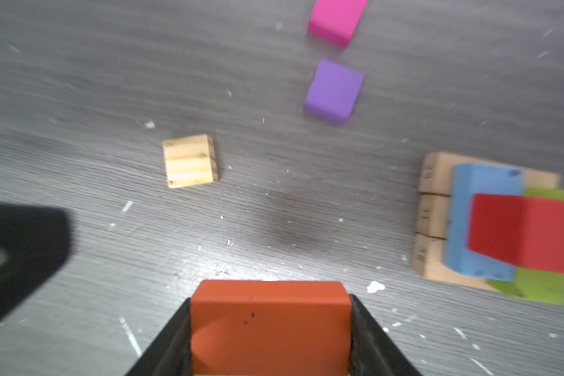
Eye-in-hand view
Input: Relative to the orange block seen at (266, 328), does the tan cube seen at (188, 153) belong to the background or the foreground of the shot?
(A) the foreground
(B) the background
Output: B
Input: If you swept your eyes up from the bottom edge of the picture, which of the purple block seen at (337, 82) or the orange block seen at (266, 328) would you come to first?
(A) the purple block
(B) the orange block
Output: B
